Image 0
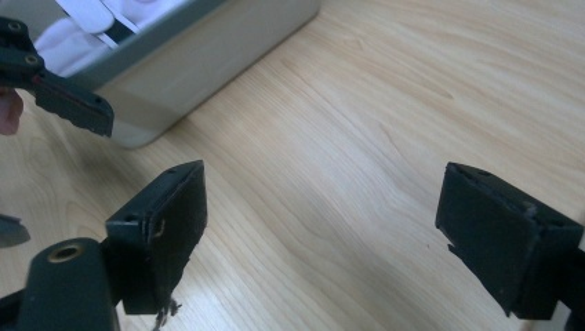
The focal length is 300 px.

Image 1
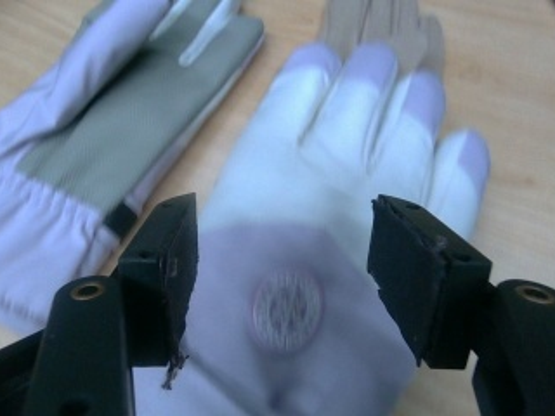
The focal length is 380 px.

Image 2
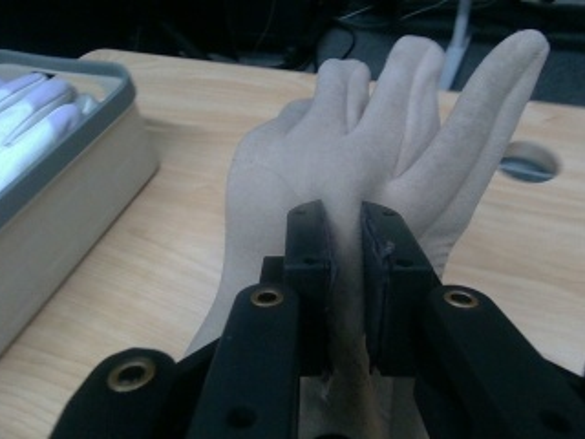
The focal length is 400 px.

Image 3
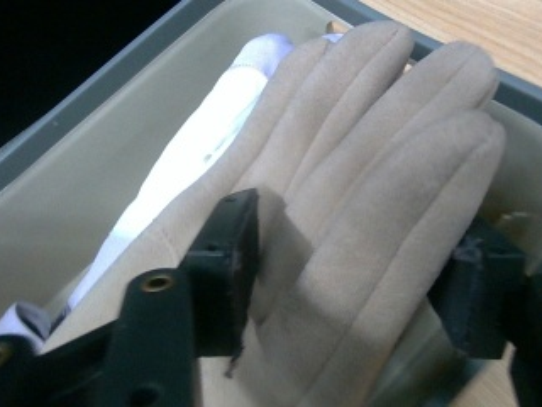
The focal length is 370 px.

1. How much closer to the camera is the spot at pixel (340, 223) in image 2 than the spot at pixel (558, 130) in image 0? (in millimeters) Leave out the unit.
97
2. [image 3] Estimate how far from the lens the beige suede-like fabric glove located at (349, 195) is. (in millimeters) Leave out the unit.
87
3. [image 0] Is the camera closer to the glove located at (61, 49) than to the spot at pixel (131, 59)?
No
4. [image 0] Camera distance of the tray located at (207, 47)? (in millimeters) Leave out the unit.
236
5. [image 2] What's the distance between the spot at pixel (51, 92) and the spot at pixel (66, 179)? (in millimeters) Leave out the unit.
104
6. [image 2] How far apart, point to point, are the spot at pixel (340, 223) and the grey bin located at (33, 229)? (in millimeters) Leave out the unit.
228
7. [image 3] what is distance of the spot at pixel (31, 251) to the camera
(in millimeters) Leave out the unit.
209
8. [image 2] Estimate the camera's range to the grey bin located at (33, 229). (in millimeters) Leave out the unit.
256
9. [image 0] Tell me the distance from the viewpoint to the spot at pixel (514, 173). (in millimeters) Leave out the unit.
202
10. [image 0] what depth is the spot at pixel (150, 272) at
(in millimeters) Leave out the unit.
65
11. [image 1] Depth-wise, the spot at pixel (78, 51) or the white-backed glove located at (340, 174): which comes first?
white-backed glove located at (340, 174)
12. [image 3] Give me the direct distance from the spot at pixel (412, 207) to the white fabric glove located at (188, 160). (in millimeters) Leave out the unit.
92
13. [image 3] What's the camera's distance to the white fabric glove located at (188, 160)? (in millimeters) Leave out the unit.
144
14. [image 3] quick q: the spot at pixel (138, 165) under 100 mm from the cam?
No
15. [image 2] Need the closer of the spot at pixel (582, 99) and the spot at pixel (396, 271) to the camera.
spot at pixel (396, 271)
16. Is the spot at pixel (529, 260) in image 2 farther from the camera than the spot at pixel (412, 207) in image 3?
Yes
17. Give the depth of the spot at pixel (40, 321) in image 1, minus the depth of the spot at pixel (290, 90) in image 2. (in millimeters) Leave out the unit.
-281
